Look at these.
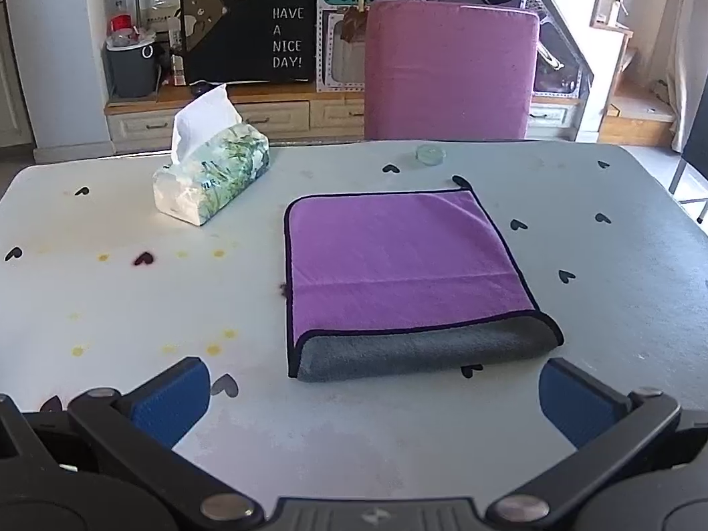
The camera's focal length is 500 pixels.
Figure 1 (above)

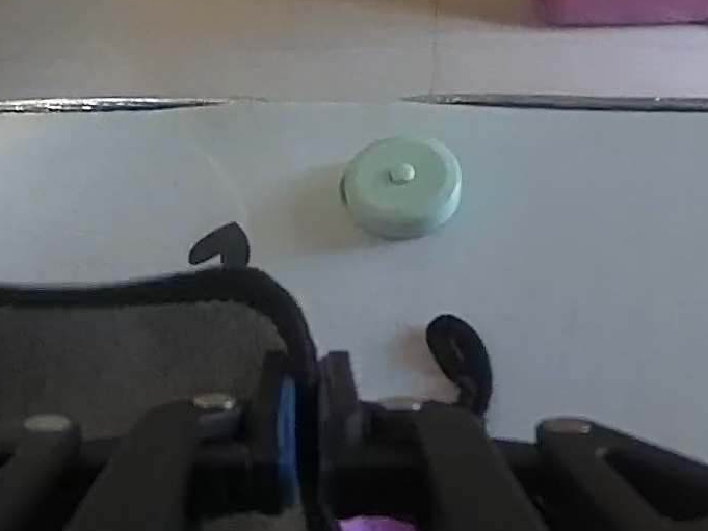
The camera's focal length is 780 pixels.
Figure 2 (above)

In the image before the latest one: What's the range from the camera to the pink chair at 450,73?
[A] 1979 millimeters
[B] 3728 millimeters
[A] 1979 millimeters
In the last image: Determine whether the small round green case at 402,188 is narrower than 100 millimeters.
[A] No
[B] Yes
[B] Yes
